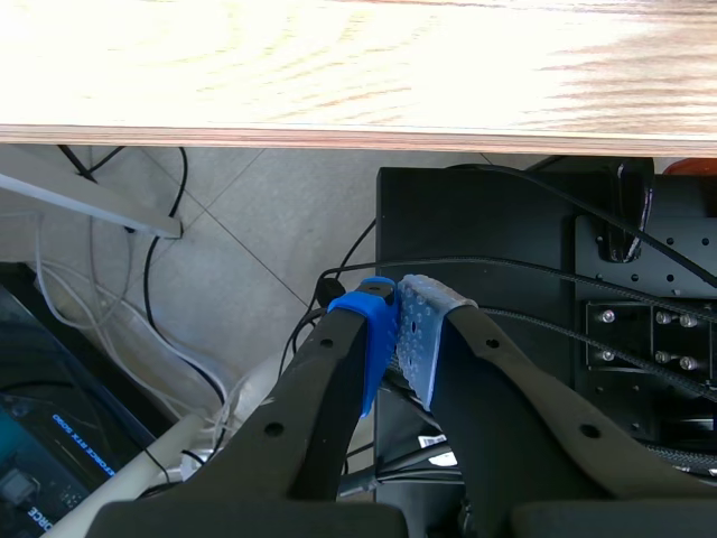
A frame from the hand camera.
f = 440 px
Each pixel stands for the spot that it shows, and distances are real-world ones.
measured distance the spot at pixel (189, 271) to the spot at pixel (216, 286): 6 cm
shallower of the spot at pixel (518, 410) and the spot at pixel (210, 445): the spot at pixel (518, 410)
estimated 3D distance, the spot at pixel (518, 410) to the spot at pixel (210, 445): 84 cm
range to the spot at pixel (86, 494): 60 cm
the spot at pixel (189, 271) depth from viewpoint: 83 cm
